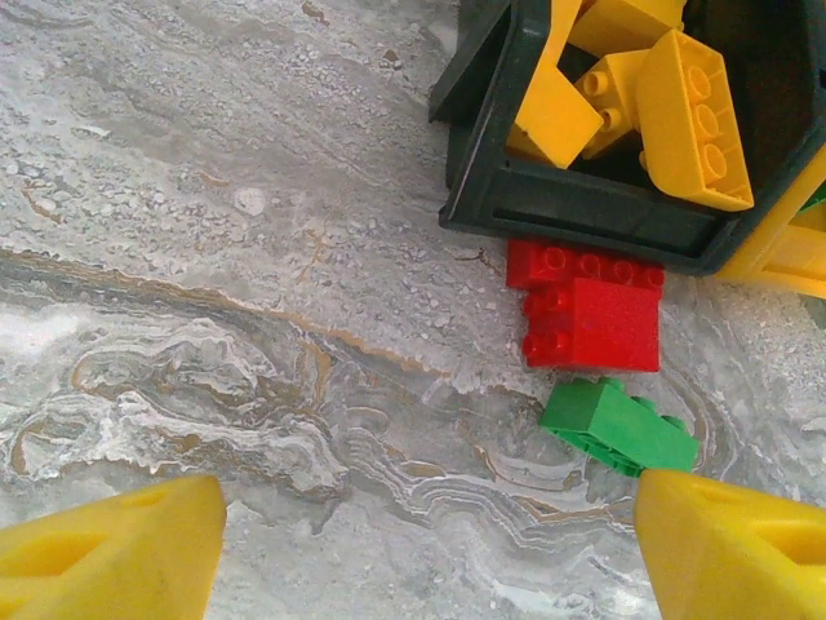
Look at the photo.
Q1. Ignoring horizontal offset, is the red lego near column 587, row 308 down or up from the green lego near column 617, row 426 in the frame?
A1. Up.

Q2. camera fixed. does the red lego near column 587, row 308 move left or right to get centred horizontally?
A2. Left.

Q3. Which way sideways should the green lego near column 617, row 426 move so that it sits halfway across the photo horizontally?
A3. Left.

